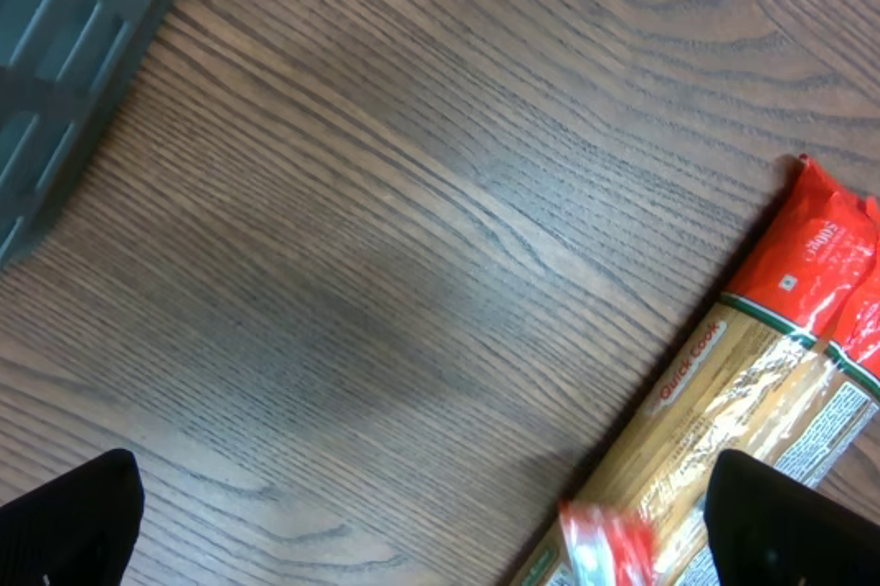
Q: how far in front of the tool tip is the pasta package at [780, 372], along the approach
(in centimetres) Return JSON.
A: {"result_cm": 10.4}
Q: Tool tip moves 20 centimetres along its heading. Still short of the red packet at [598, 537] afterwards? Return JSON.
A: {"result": false}
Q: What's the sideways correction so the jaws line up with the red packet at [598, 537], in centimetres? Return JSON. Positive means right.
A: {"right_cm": 7.9}
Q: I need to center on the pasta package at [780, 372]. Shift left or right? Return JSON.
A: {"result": "right"}
